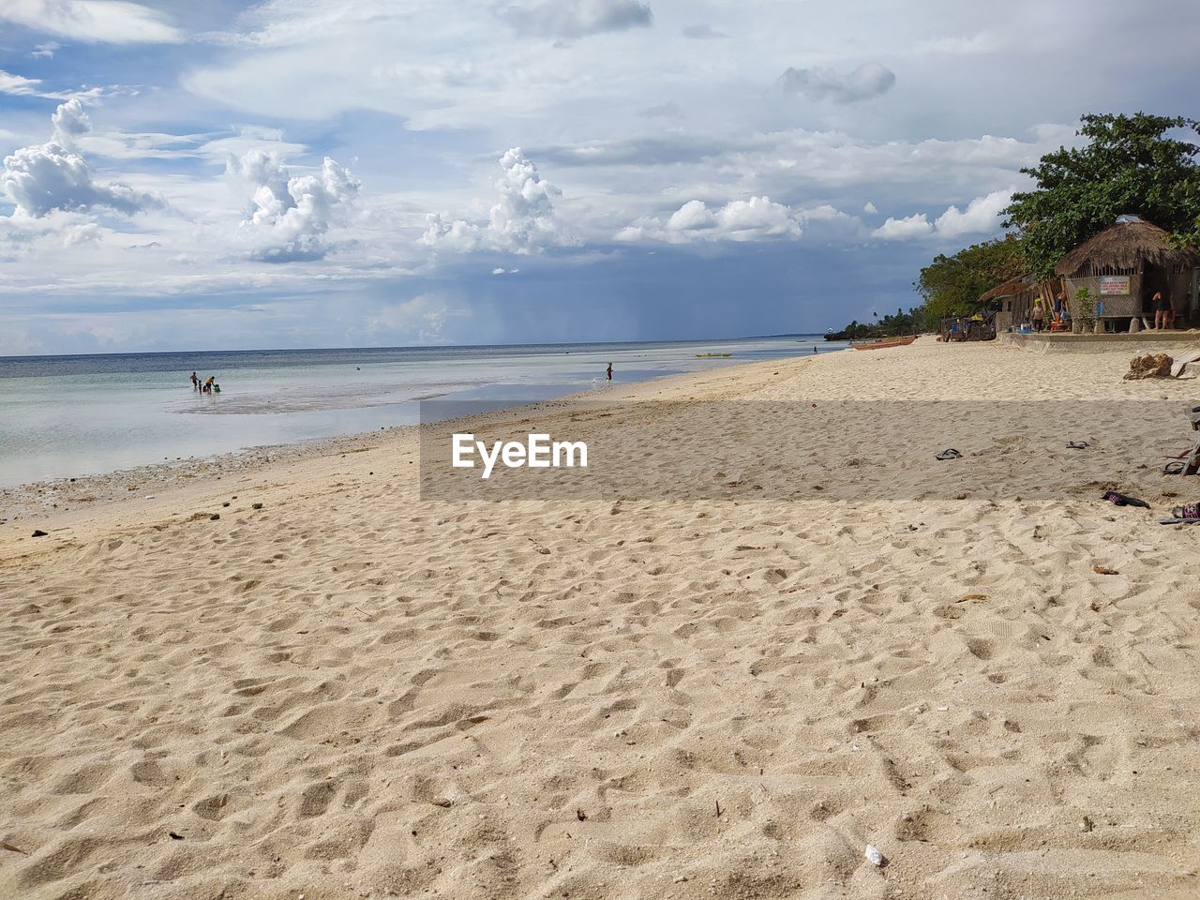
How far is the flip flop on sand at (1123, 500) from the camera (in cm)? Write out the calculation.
Edge pixels: (1103, 494), (1150, 507)
Real size ≈ 36.0 cm
Apparent size = √((1150 - 1103)² + (507 - 494)²) = 49 px
Focal length ≈ 810 px
Depth = focal length × real size / apparent size = 810 × 36.0 / 49 = 595.1 cm
